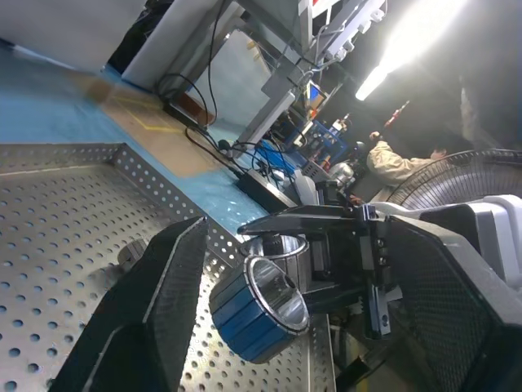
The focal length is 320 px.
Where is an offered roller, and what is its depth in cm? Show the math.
Pixel: (258, 305)
Edge pixels: (228, 274), (286, 347)
Apparent span = √((286 − 228)² + (347 − 274)²) = 93 px
Real span ≈ 3.5 cm
Distance = focal length × real span ÷ apparent span = 320 × 3.5 ÷ 93 = 12.0 cm
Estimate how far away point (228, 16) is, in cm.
100.8
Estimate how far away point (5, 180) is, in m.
0.288
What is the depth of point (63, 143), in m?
0.351
